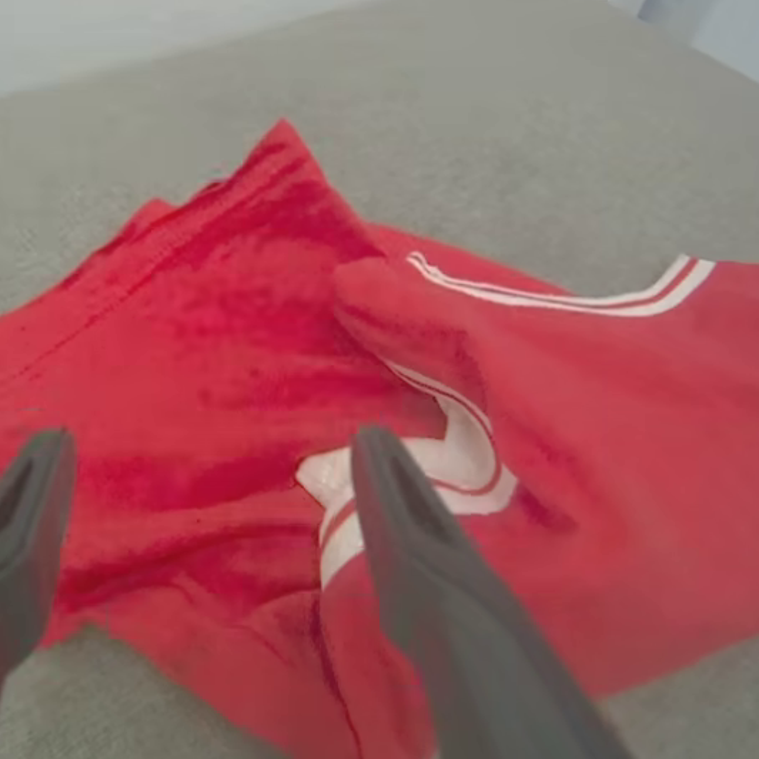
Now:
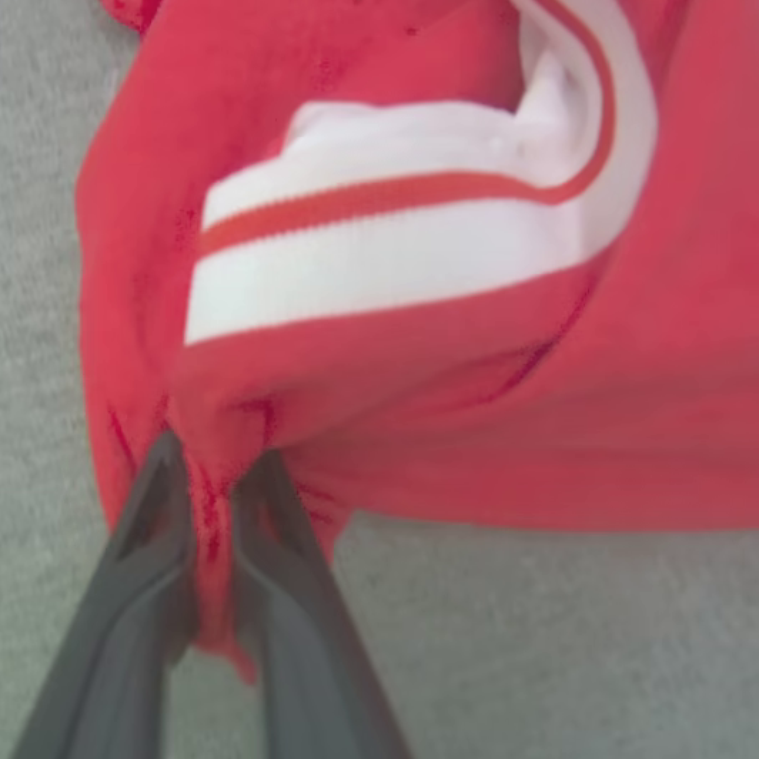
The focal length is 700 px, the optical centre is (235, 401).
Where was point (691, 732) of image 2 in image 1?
out of view
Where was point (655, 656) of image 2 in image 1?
out of view
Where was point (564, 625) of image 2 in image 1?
out of view
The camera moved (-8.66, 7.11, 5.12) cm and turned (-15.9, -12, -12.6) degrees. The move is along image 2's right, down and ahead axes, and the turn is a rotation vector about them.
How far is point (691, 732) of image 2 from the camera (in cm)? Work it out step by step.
Match in image 1: out of view, so can't triangulate
Depth ≈ 12.8 cm
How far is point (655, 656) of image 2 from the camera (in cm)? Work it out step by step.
Match in image 1: out of view, so can't triangulate
Depth ≈ 13.1 cm
